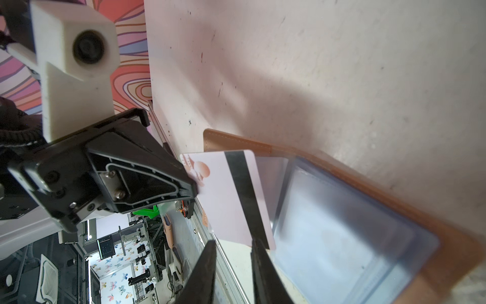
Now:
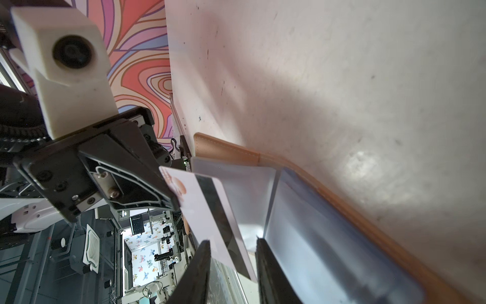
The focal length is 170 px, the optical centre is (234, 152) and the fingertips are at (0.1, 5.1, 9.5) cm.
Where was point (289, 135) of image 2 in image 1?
[299, 126]
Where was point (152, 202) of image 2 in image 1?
[166, 194]
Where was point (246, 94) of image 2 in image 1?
[250, 92]
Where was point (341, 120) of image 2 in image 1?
[353, 107]
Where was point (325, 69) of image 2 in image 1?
[336, 64]
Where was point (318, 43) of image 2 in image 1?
[328, 43]
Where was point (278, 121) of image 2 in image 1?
[286, 115]
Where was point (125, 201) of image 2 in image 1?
[133, 200]
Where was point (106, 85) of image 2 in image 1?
[107, 84]
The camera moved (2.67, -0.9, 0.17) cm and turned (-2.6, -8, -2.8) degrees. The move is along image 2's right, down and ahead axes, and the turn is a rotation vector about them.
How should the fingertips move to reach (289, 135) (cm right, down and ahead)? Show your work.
In image 1: (299, 126)
Lens distortion: small
Corrected for the turn = (299, 126) rotated by (2.6, 8, 2.8) degrees = (330, 120)
Parallax in x = 330 - 289 = 41 px
Pixels from centre = 330 - 234 = 96 px
Depth = (focal length · move right - pixels from centre · move ahead) / parallax = (170 · 2.67 - 96 · 0.17) / 41 = (453.9 - 16.32) / 41 = 437.58 / 41 = 10.7 cm
Right of the camera = (x - centre x) · depth / focal length = (289 - 234) · 10.7 / 170 = 3.5 cm
Down from the camera = (y - centre y) · depth / focal length = (135 - 152) · 10.7 / 170 = -1.1 cm
Offset = (right, down, depth) - fingertips = (3.5, -1.1, 10.7) - (0.1, 5.1, 9.5) = (3.4, -6.2, 1.2) cm
Would the fingertips close on that exact spot? no
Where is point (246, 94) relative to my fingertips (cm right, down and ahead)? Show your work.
In image 1: (250, 92)
Lens distortion: small
Corrected for the turn = (250, 92) rotated by (2.6, 8, 2.8) degrees = (278, 83)
Parallax in x = 278 - 246 = 32 px
Pixels from centre = 278 - 234 = 44 px
Depth = (focal length · move right - pixels from centre · move ahead) / parallax = (170 · 2.67 - 44 · 0.17) / 32 = (453.9 - 7.48) / 32 = 446.42 / 32 = 14.0 cm
Right of the camera ≈ 1.0 cm
Down from the camera ≈ -4.4 cm
Offset = (right, down, depth) - fingertips = (1.0, -4.4, 14.0) - (0.1, 5.1, 9.5) = (0.9, -9.5, 4.5) cm
Would the fingertips close on that exact spot? no
